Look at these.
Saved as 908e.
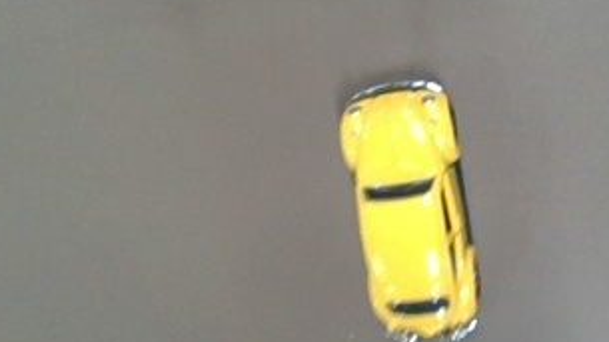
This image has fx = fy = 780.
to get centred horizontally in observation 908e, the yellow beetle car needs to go left.
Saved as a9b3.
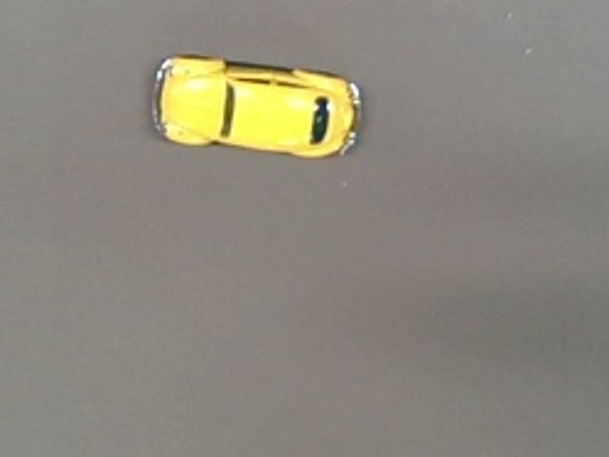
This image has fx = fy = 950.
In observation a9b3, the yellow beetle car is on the left.
